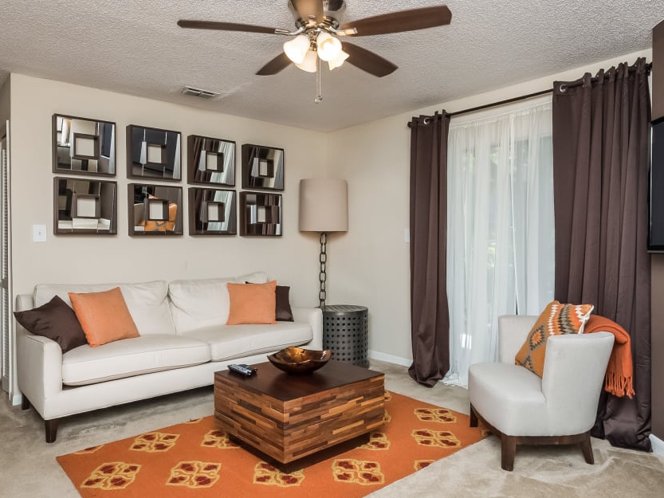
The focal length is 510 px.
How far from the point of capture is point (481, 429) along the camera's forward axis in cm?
305

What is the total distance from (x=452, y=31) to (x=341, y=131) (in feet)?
8.16

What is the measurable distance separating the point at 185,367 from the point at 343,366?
1123 millimetres

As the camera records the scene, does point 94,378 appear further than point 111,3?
Yes

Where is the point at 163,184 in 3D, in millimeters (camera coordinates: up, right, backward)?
(534, -1395, -4274)

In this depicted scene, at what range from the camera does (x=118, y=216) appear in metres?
4.04

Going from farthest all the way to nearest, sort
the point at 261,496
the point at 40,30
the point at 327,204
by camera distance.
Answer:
the point at 327,204 > the point at 40,30 > the point at 261,496

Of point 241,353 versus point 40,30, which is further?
point 241,353

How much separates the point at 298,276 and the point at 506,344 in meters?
2.57

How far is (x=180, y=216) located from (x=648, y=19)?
11.6ft

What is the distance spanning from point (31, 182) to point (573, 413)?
3.72 m

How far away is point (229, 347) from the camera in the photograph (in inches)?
144

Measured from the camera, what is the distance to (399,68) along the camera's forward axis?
3.45 metres

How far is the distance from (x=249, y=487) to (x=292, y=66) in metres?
2.56

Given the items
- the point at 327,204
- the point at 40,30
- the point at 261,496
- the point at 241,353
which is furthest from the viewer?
the point at 327,204

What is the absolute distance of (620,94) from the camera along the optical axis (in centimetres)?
299

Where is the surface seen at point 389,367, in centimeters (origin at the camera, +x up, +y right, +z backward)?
(-108, 52, -462)

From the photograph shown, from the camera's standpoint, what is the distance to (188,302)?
4.07 m

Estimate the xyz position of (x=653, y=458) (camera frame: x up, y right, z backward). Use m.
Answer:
(-1.11, 1.69, -2.67)

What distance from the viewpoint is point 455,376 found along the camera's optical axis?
4.10 m

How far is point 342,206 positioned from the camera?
4.89 metres

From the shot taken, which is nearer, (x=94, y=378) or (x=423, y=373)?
(x=94, y=378)

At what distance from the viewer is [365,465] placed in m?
2.55
